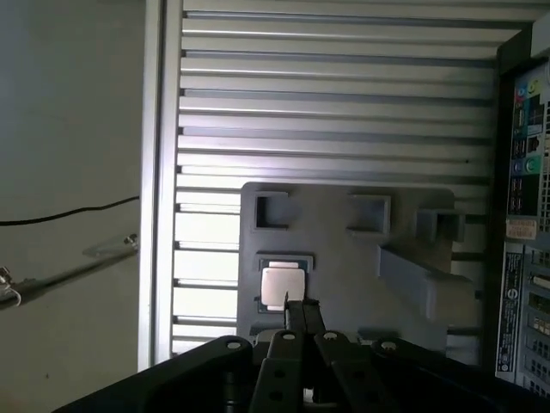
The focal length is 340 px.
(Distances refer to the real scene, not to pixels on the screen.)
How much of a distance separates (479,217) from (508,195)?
1.32 inches

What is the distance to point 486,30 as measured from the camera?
1.114 ft

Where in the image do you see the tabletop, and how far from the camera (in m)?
[326,104], 0.348 m

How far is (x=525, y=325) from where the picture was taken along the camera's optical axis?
1.059 feet

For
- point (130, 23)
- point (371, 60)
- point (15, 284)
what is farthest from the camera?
point (130, 23)

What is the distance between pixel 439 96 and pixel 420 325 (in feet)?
0.773

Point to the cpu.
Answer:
[282, 286]

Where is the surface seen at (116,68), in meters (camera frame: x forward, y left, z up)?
(1.175, 0.556, 0.496)

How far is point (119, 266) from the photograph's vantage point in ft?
3.941

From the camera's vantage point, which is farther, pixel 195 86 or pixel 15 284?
pixel 15 284

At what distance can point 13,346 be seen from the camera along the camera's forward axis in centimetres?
122.4

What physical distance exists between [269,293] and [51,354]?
4.216 ft

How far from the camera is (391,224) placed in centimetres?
34.4

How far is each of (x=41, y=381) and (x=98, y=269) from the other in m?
0.935

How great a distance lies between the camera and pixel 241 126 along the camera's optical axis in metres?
0.350

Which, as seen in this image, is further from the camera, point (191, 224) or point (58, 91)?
point (58, 91)

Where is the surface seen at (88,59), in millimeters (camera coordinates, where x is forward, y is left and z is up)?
(1176, 654, 527)

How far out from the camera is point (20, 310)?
1.216 metres

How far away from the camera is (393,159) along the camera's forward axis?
0.348 m
